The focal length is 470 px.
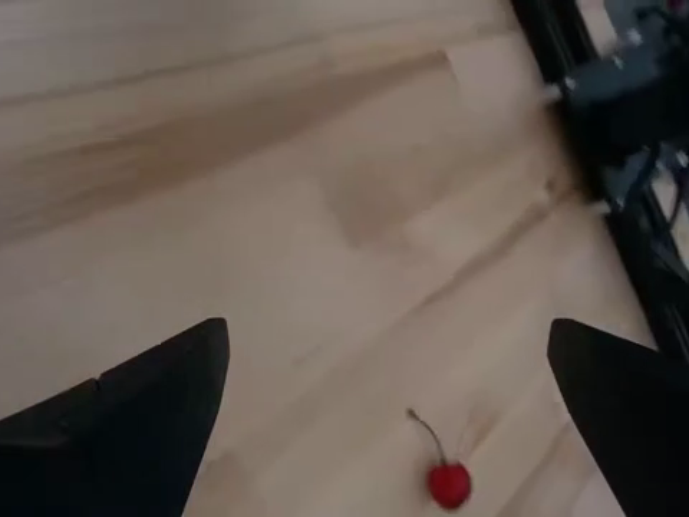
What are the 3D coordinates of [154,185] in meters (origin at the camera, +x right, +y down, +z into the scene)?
(-0.081, -0.031, 0.199)

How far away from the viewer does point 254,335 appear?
212mm

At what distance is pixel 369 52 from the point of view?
0.289m

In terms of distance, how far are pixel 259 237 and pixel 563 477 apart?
270 mm

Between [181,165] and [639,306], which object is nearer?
[181,165]

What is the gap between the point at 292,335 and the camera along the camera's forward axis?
0.222 metres

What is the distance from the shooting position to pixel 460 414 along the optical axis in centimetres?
27.5

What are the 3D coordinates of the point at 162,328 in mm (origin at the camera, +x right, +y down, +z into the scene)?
(-74, 29, 190)

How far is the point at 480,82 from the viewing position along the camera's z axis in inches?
13.75

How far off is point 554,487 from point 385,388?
0.163 m

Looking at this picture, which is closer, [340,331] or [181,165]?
[181,165]

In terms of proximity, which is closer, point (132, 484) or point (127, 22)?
point (132, 484)

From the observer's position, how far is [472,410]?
0.923ft

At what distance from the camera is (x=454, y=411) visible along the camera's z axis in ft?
0.895

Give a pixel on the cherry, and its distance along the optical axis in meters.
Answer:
(450, 486), 0.241 meters

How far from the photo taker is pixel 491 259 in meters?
0.318

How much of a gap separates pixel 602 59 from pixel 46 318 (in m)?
0.460
